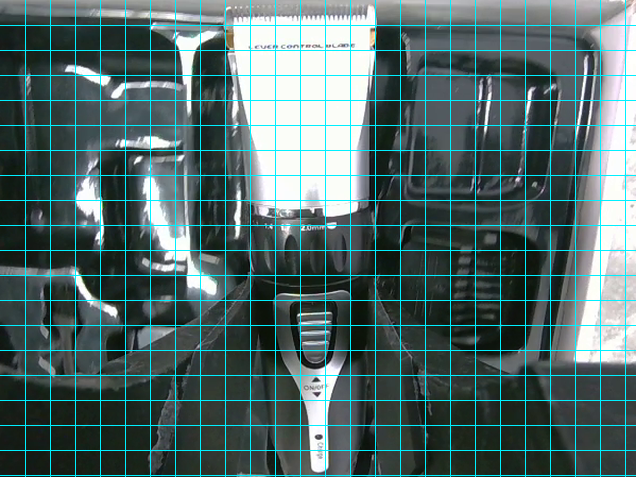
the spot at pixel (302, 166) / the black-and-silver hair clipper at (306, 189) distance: 0.6 centimetres
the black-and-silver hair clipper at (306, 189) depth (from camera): 11.3 centimetres
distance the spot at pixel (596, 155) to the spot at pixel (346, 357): 12.3 centimetres
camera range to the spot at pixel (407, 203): 15.8 centimetres
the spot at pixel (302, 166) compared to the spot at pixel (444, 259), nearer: The spot at pixel (302, 166)
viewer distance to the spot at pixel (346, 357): 8.1 centimetres
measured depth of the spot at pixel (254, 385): 6.7 centimetres
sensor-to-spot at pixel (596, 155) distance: 14.3 centimetres
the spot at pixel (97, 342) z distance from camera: 17.7 centimetres
